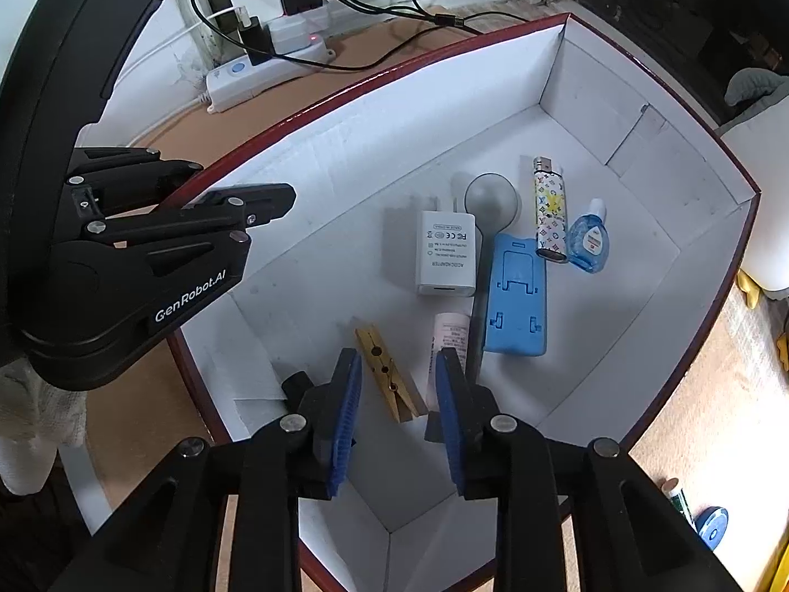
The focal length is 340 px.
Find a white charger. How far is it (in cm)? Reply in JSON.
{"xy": [446, 252], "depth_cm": 19.6}
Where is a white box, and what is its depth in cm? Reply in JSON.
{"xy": [590, 68], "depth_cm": 19.9}
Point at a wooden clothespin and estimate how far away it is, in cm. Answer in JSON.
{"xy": [388, 380], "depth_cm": 18.3}
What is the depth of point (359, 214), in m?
0.232
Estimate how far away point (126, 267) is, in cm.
7.5
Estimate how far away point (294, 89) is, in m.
0.287
